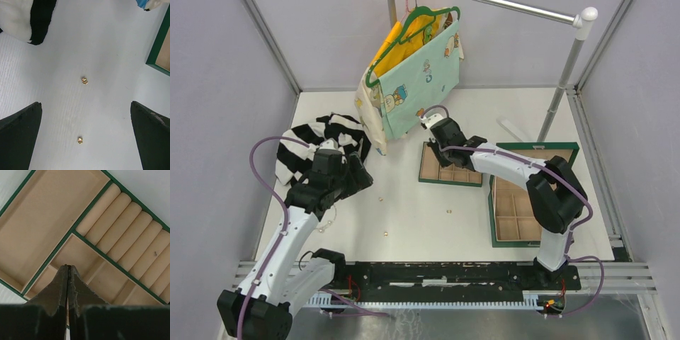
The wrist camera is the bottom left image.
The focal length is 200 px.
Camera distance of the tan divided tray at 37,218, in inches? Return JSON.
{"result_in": 8.1}
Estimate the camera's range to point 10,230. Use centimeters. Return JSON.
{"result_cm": 20.3}
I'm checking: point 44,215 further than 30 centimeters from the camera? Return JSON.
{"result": false}
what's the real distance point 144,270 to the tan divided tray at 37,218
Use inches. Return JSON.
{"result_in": 5.1}
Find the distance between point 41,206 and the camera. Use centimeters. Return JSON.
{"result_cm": 20.4}
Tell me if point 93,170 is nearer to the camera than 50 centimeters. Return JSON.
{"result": true}
